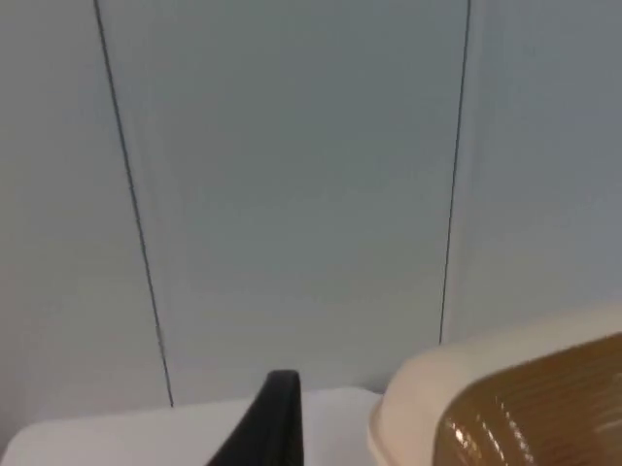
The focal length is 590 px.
Operator: How far back from the lens is the partition wall seen at (292, 193)? Give it in cm. Tell me briefly.
Robot: It's 74.1cm away.
Operator: How far back from pixel (517, 356) is pixel (174, 379) along the optical axis? Give it in cm. Tell me briefly.
Robot: That's about 32.4cm.
Operator: If I'm looking through this camera, how far away is pixel (533, 195)? Give it in cm. Tell me briefly.
Robot: Approximately 79.6cm.
Operator: If I'm looking through this camera, how far away is pixel (338, 47)? Give it in cm. Tell me briefly.
Robot: It's 66.6cm away.
Operator: Next, the distance between pixel (517, 356) and the partition wall seen at (292, 193). Give it in cm. Tell me briefly.
Robot: roughly 34.0cm
Operator: Give me the depth of pixel (449, 153). Give it in cm. Tell me briefly.
Robot: Close to 74.9cm.
